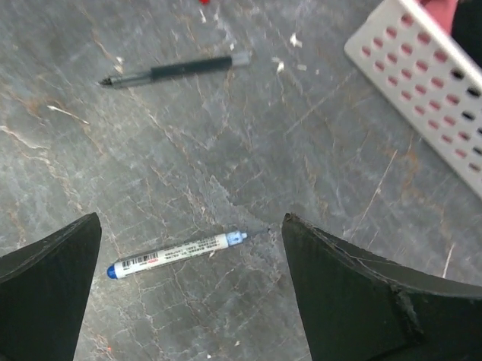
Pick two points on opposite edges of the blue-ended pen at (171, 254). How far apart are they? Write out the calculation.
Actual span ≈ 11.0 cm
Edges: (107, 273), (246, 233)
Apparent span = √((246 − 107)² + (273 − 233)²) = 145 px
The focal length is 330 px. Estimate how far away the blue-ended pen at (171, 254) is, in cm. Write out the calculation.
Depth = focal length × actual span / apparent span = 330 × 11.0 / 145 = 25.0 cm
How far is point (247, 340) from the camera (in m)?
0.256
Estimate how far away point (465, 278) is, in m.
0.265
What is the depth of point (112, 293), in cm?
25.2
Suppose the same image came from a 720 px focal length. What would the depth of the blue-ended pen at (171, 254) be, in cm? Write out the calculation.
Depth = focal length × actual span / apparent span = 720 × 11.0 / 145 = 54.6 cm
